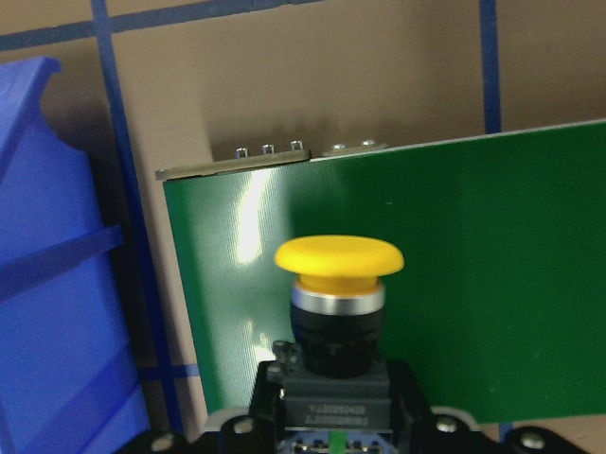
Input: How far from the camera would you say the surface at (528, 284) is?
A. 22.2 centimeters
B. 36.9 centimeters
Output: A
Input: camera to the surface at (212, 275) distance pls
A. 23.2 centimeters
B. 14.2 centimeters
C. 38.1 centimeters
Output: A
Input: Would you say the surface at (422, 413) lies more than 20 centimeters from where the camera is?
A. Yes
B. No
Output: B
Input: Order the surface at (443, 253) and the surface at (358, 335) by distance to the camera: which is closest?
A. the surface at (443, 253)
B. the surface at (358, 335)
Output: B
